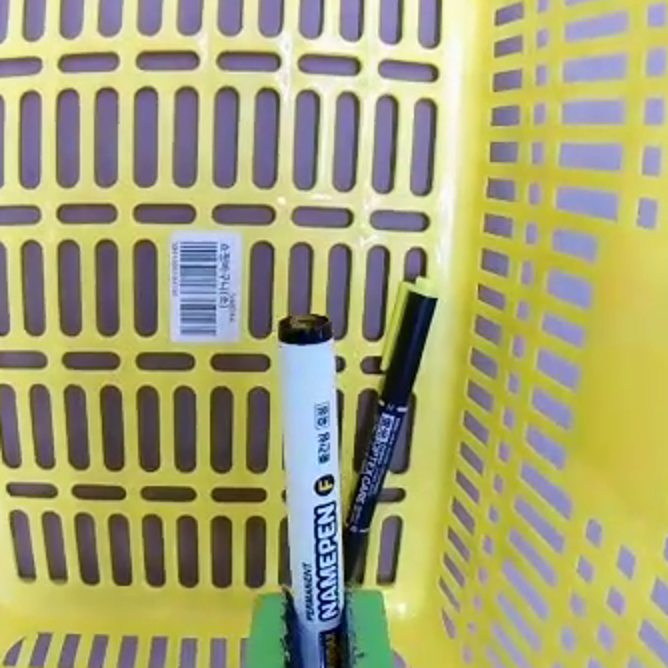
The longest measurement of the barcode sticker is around 0.04 metres.
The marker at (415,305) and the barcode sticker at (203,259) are 0.08 metres apart.
